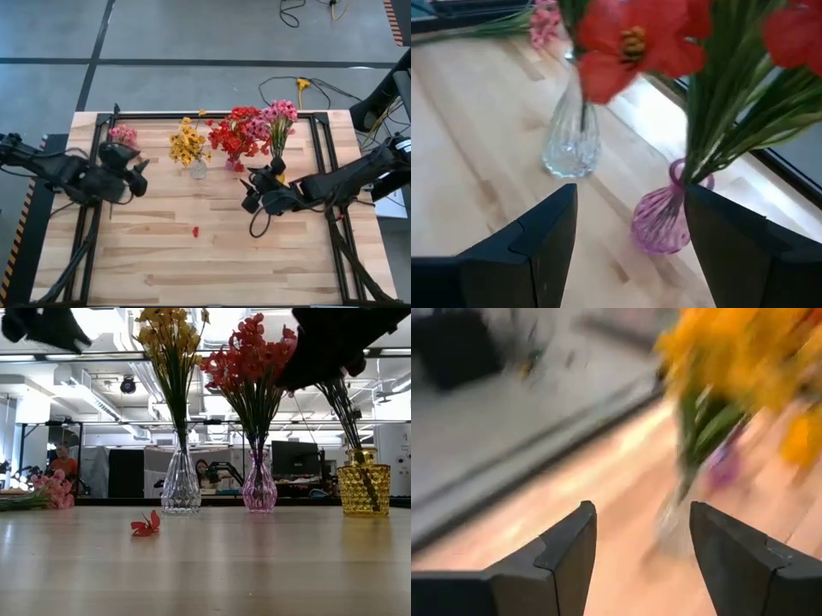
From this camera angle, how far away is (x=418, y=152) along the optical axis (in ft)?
1.048

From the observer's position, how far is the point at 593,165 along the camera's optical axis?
348 mm

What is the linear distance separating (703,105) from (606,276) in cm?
19.4

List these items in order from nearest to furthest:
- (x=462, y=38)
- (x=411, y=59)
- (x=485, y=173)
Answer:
(x=485, y=173)
(x=411, y=59)
(x=462, y=38)

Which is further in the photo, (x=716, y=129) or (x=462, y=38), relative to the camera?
(x=462, y=38)

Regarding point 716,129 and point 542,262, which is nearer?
point 542,262

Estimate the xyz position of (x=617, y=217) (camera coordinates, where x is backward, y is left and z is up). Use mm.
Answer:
(-314, -1, -70)

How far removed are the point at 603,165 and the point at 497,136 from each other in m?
0.138

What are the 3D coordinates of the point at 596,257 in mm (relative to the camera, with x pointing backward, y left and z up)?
(-280, 20, -101)

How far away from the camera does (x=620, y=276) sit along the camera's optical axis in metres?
0.272

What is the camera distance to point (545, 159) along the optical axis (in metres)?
0.336

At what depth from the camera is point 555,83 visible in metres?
0.456

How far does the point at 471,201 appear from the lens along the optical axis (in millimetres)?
294

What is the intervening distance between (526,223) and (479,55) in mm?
483

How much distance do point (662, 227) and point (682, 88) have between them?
30.6 cm

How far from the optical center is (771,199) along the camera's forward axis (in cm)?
37.4

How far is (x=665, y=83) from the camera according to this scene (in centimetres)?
51.5

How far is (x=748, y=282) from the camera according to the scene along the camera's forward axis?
0.223 feet

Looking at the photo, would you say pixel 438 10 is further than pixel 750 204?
Yes

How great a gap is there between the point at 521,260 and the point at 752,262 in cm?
5.1

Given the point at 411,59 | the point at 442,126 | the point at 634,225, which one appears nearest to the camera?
the point at 634,225

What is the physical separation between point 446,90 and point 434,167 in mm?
141

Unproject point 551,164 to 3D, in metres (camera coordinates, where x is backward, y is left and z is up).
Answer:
(-0.331, 0.076, -0.012)
